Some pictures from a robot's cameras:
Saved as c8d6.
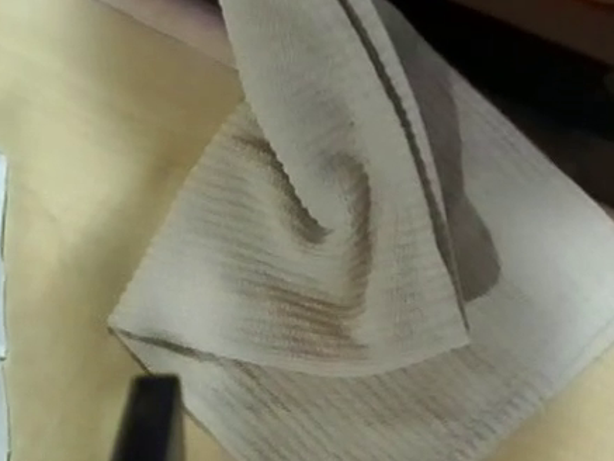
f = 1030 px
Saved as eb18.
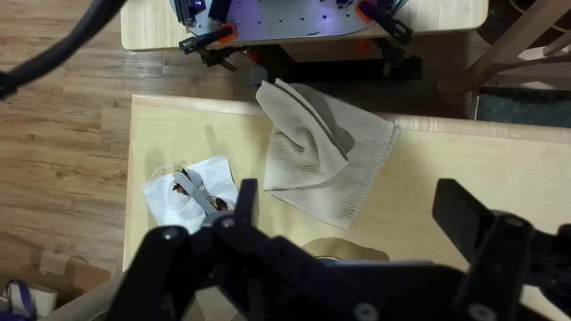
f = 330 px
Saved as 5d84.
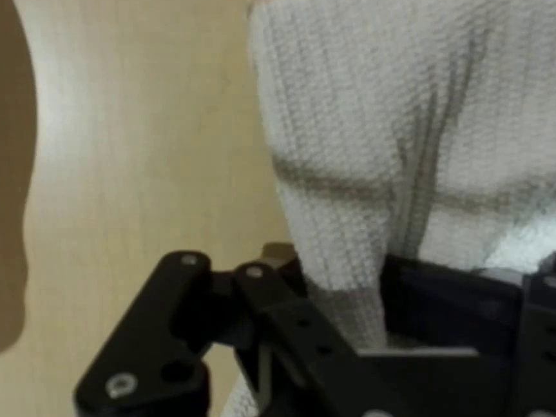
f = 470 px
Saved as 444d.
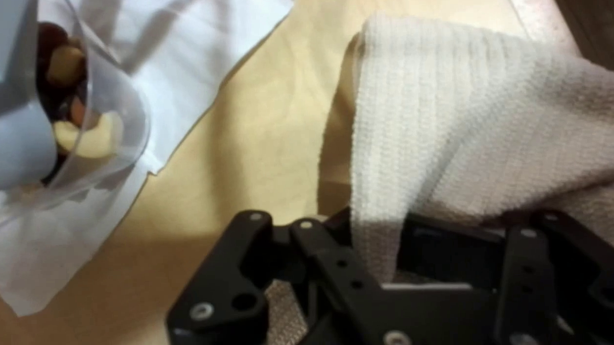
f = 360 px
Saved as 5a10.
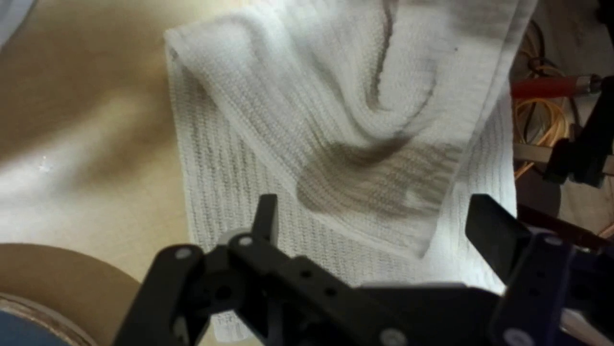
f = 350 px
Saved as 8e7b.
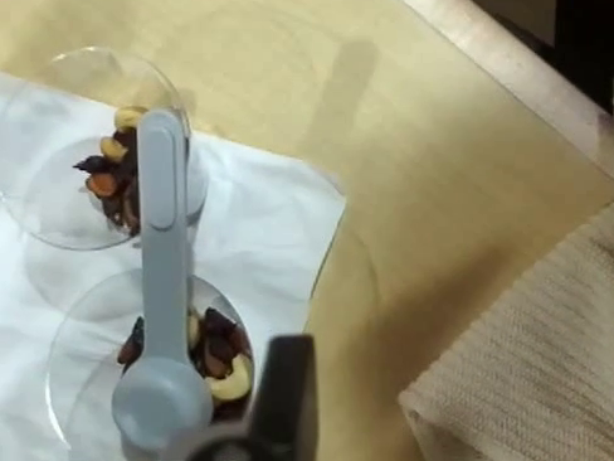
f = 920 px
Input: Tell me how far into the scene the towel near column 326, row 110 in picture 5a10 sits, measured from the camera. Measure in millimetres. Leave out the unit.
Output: 190
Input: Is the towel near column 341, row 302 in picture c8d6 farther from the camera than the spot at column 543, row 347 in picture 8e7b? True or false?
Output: true
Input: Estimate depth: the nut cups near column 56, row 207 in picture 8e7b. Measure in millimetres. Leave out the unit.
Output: 472
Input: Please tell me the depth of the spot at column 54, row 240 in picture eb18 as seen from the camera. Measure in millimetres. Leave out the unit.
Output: 1764
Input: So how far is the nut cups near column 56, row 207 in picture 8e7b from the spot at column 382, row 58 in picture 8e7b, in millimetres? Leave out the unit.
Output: 177
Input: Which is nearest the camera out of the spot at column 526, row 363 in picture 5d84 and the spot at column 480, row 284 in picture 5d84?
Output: spot at column 526, row 363 in picture 5d84
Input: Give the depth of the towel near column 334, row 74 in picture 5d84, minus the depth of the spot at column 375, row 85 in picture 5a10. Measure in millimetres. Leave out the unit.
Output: -63
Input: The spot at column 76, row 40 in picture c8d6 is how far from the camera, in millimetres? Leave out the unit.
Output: 522
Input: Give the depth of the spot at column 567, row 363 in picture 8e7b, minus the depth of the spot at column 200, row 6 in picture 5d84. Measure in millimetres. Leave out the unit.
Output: 235
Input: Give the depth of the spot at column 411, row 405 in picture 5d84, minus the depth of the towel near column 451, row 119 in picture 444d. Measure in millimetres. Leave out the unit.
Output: -50
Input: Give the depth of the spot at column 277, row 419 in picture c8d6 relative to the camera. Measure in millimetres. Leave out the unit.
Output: 508
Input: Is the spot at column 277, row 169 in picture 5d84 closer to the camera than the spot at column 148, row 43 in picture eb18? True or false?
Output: true
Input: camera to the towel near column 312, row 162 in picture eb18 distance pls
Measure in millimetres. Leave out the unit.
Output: 595
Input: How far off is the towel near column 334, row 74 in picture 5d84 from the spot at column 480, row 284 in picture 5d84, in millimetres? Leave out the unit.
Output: 67
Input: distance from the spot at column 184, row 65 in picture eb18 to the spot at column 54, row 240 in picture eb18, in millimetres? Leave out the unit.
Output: 1190
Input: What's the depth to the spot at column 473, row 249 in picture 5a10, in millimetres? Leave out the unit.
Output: 241
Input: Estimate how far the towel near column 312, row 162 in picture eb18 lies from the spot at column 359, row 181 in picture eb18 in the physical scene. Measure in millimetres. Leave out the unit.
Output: 90
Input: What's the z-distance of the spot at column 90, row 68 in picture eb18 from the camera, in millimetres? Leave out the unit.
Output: 1645
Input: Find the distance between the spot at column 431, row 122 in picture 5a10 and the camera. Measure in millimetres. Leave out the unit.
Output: 191
